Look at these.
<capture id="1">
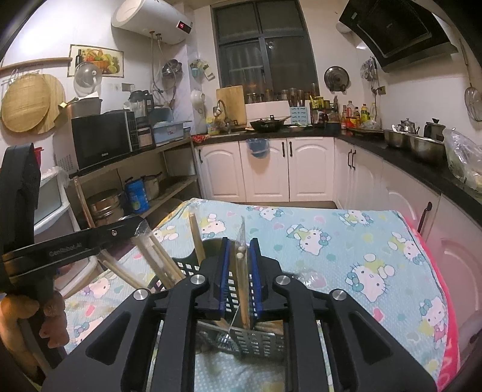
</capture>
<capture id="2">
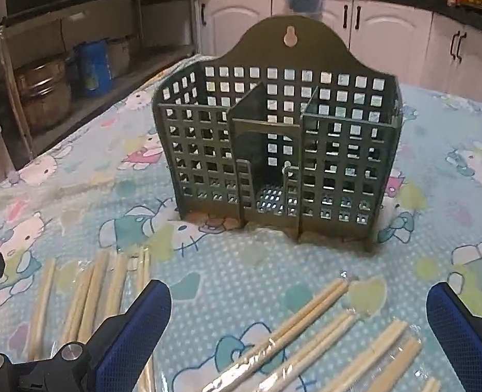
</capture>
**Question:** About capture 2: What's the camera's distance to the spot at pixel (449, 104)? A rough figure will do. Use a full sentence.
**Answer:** In camera coordinates, the spot at pixel (449, 104) has a depth of 47 centimeters.

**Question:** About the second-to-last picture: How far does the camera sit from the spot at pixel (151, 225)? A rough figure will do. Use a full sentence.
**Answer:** In camera coordinates, the spot at pixel (151, 225) has a depth of 125 centimeters.

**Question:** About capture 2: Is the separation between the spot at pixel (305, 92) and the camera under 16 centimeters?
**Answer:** no

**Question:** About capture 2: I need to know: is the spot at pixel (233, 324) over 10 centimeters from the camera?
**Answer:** yes

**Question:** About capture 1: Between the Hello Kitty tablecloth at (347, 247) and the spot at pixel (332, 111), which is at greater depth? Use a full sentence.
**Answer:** When the Hello Kitty tablecloth at (347, 247) and the spot at pixel (332, 111) are compared by camera distance, the farther is the spot at pixel (332, 111).

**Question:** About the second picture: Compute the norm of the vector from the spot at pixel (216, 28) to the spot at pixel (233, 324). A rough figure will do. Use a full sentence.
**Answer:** In the real scene, the spot at pixel (216, 28) and the spot at pixel (233, 324) are separated by 169 centimeters, point to point.

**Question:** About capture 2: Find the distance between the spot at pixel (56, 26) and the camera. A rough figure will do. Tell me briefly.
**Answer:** The depth of the spot at pixel (56, 26) is 109 centimeters.

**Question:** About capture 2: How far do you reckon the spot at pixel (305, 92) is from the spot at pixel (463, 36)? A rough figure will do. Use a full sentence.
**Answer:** Measured point to point, the spot at pixel (305, 92) and the spot at pixel (463, 36) are 107 centimeters apart.

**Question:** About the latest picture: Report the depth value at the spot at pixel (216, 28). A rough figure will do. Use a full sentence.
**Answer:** The spot at pixel (216, 28) appears at a camera distance of 156 centimeters.

